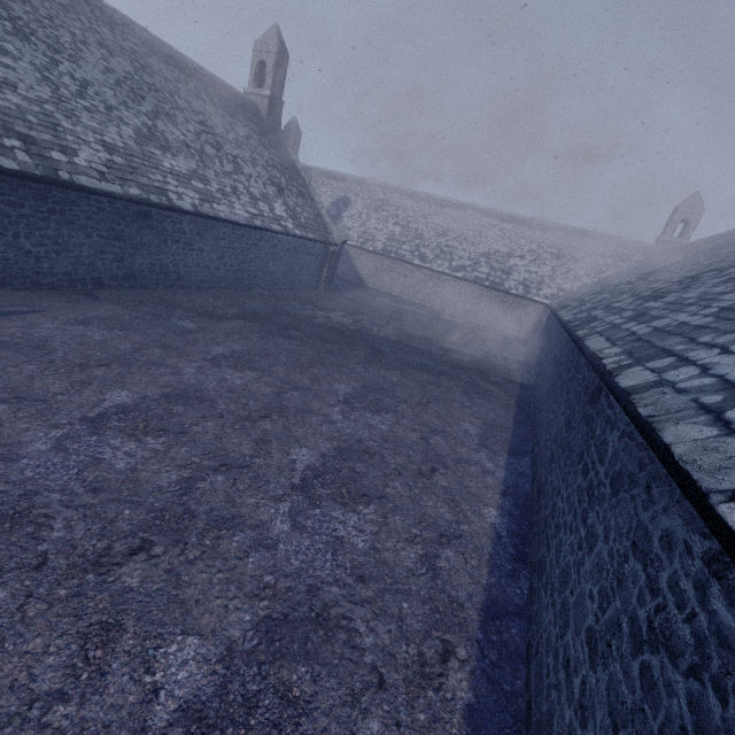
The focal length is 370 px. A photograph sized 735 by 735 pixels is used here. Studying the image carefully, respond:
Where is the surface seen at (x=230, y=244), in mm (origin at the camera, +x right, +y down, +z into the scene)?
(-5674, -5105, 15195)

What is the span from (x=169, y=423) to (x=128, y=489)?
63.8 inches

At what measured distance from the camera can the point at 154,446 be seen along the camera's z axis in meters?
5.39

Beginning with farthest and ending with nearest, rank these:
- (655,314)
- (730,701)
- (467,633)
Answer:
(655,314), (467,633), (730,701)

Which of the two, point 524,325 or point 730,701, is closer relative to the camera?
point 730,701

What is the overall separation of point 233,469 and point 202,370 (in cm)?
349

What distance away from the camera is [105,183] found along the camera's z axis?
10.4 metres

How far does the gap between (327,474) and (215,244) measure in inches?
478

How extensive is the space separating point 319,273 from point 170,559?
19.9 m

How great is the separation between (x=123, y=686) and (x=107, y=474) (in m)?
2.58

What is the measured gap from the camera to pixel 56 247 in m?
9.92

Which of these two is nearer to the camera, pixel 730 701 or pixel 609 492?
pixel 730 701

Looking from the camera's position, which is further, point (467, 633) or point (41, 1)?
point (41, 1)

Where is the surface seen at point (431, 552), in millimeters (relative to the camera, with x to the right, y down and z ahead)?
(853, 2482, 4918)

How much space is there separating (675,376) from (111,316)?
11463mm

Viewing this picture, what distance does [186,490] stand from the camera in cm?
476

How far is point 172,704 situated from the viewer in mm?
2775

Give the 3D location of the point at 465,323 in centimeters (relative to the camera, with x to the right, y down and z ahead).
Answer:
(709, -319, 2653)

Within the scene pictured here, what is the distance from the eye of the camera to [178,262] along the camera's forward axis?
13.4 meters

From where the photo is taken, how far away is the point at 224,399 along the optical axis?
7.21m

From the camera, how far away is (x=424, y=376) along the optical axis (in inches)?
477

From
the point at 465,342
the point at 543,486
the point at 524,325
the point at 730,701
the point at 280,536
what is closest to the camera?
the point at 730,701

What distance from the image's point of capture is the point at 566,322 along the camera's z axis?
11.0 meters
